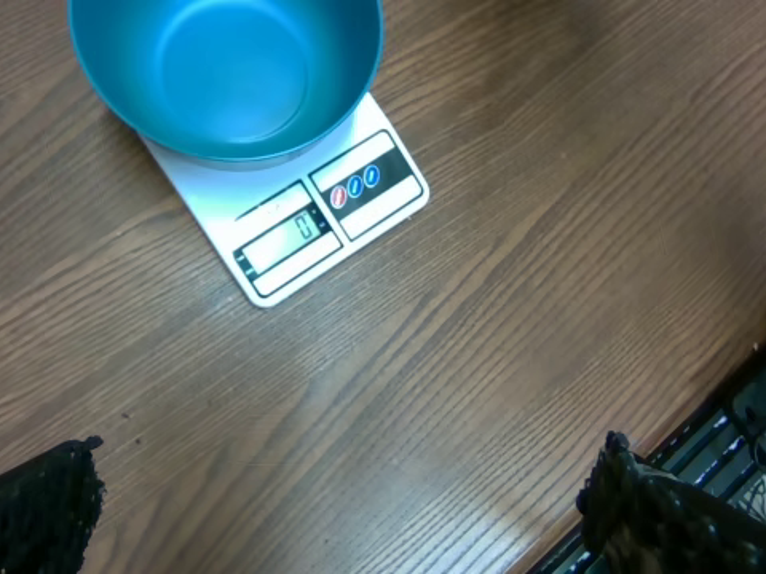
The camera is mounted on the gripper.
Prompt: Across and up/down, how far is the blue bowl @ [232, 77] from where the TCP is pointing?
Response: left: 0.081 m / up: 0.047 m

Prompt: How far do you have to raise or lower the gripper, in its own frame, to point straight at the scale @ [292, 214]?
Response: down: 0.040 m

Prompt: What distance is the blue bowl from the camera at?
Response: 0.345 m

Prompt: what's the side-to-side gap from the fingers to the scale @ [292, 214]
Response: left: 0.041 m

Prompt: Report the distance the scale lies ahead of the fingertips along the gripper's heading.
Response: 0.271 m

